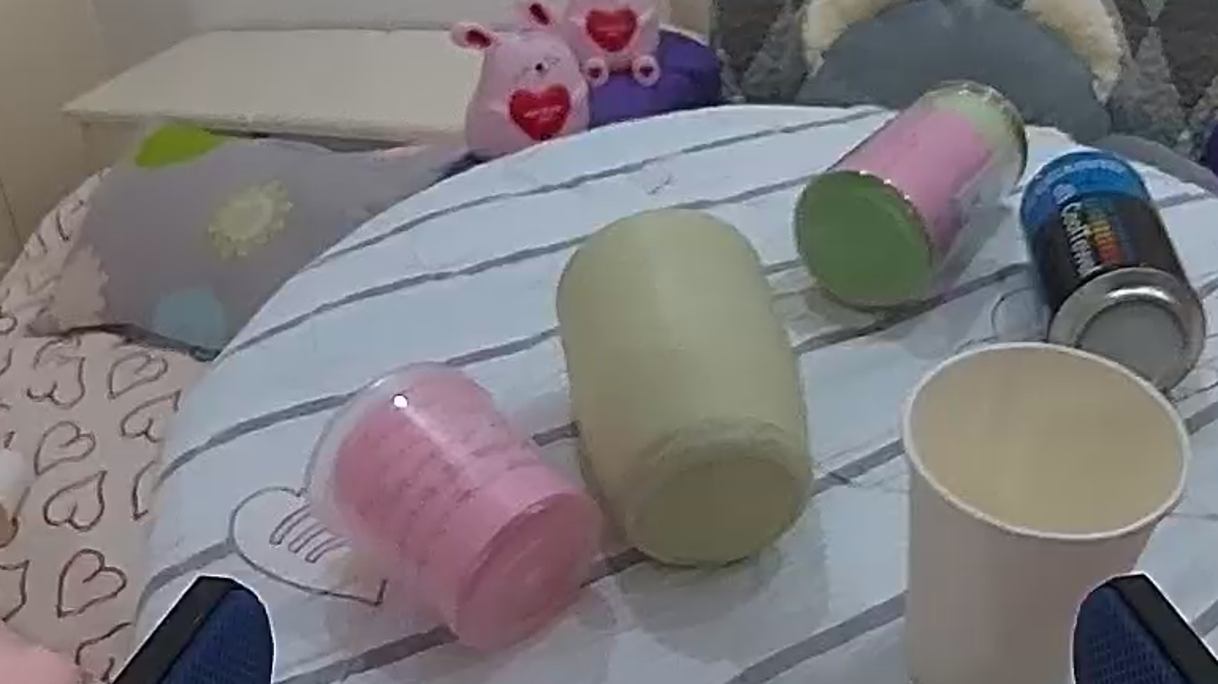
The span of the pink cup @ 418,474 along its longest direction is 87 mm.
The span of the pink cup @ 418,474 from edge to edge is 54 mm.
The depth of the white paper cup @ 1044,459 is 254 mm.
